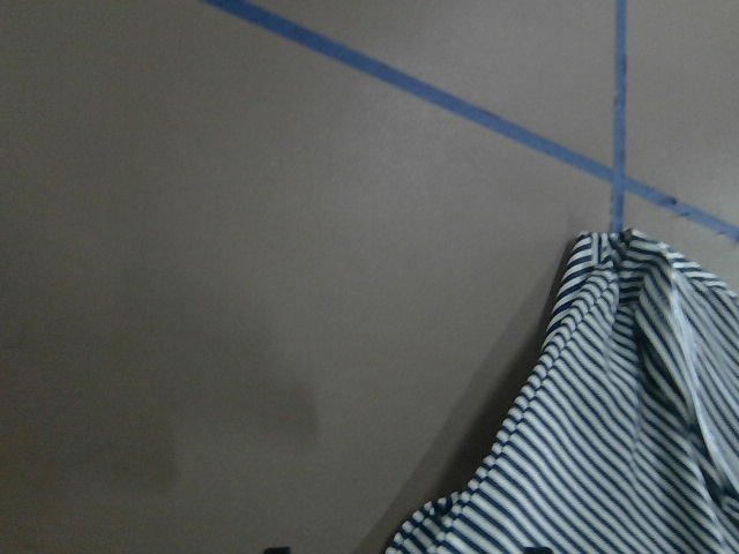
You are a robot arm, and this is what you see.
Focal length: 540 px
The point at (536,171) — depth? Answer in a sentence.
From the lens, the point at (536,171) is about 30.6 cm away.

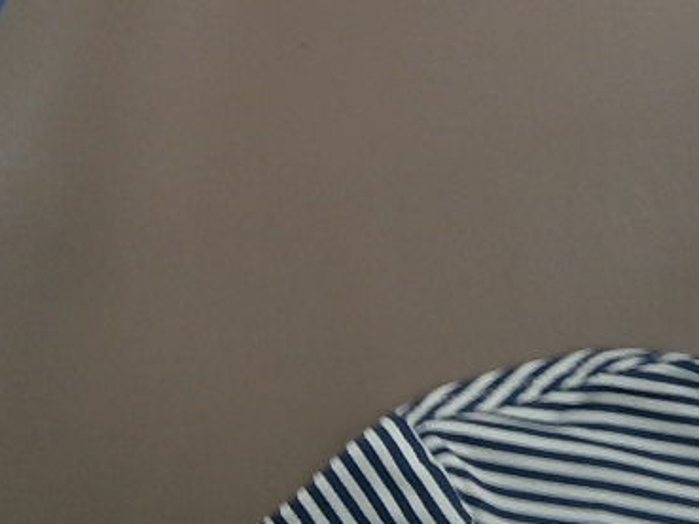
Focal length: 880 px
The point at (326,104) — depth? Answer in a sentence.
From the lens, the point at (326,104) is about 31.4 cm away.

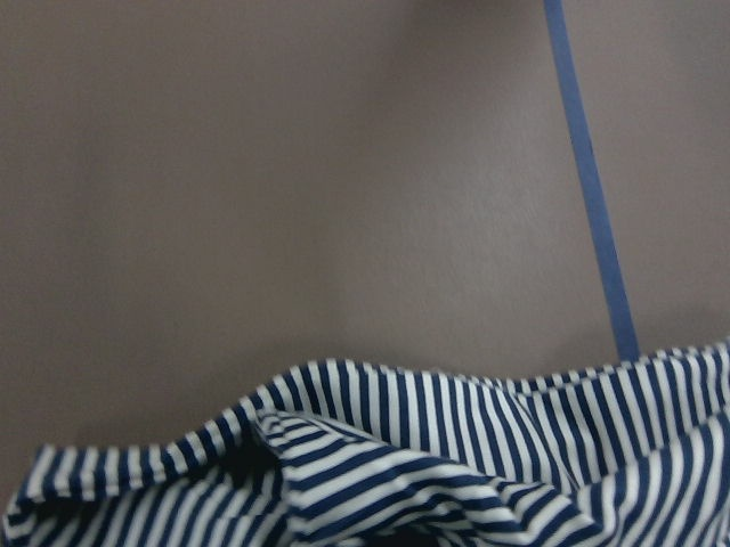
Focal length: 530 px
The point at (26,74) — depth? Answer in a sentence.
From the lens, the point at (26,74) is about 22.5 cm away.

